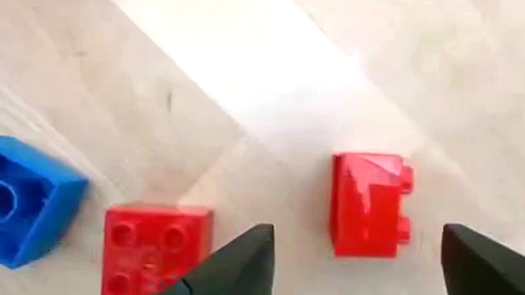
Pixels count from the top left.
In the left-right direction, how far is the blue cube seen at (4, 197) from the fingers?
0.111 m left.

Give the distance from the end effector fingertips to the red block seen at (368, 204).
About 0.022 m from the red block seen at (368, 204).

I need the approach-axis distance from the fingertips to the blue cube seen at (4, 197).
Around 0.029 m to go.

